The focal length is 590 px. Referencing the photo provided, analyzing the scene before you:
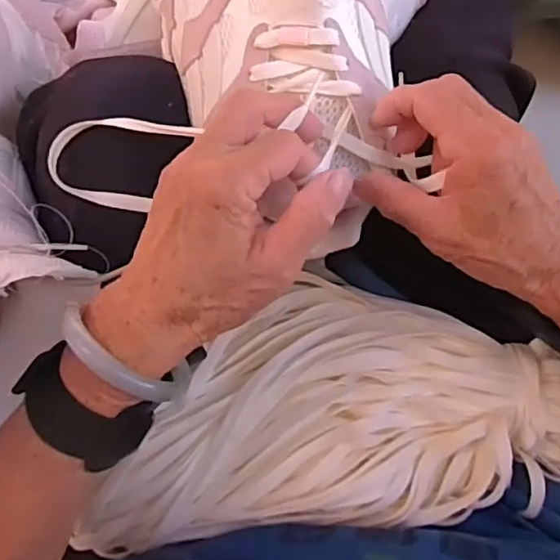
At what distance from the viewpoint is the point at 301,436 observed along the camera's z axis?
355 mm

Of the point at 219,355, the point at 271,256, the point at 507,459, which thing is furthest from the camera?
the point at 219,355

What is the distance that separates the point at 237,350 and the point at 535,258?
18.6 cm

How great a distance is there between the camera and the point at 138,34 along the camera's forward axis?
1.441ft

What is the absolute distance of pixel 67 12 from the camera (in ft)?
1.539

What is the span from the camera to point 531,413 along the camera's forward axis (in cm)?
34.2

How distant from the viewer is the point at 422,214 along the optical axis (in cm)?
29.8

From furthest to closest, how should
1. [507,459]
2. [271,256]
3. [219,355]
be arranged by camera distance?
[219,355], [507,459], [271,256]

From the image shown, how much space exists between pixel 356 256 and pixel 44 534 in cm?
24.5

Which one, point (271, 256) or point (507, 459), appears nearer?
point (271, 256)

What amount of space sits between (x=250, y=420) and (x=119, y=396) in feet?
0.350

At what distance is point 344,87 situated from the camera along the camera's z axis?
30.2cm

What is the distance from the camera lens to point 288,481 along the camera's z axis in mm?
355

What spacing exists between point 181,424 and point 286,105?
19.6cm

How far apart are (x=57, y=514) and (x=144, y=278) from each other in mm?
112

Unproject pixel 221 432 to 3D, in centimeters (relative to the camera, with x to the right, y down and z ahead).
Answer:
(-3.2, 8.4, 36.0)

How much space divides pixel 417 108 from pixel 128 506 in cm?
27.9

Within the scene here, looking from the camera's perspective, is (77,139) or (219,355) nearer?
(77,139)

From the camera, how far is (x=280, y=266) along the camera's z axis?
260mm

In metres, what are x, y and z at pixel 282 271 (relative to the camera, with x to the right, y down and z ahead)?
(0.002, -0.006, 0.261)

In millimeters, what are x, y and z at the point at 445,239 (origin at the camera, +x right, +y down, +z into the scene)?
(83, -22, 292)

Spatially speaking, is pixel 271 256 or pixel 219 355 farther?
pixel 219 355

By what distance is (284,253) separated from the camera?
0.848 feet
